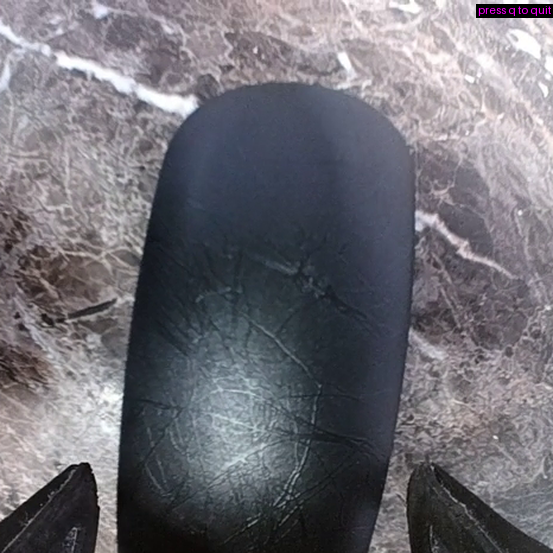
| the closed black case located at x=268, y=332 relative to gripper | Right 0.3 cm, up 4.5 cm, forward 0.4 cm. |
